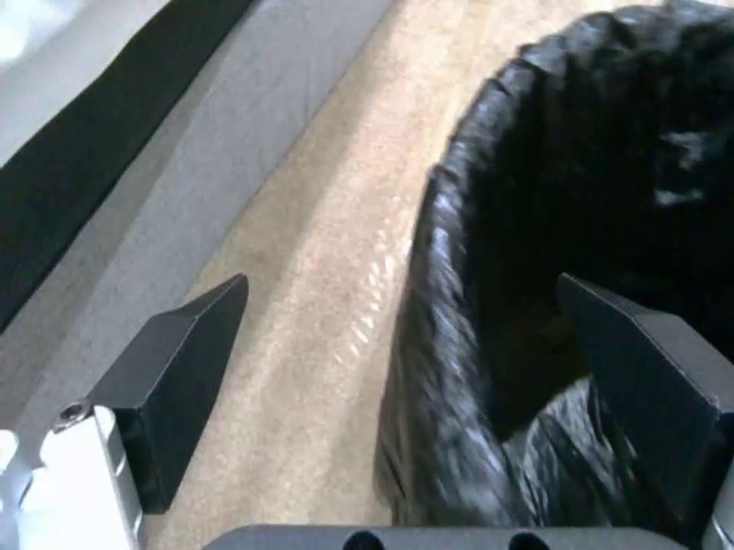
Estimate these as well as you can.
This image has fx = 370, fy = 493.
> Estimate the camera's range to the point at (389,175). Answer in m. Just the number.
0.520
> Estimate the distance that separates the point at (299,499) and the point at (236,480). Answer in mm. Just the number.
63
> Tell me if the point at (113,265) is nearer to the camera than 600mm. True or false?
True
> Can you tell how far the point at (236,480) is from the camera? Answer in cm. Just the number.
35.8
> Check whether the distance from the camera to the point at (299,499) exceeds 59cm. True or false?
False
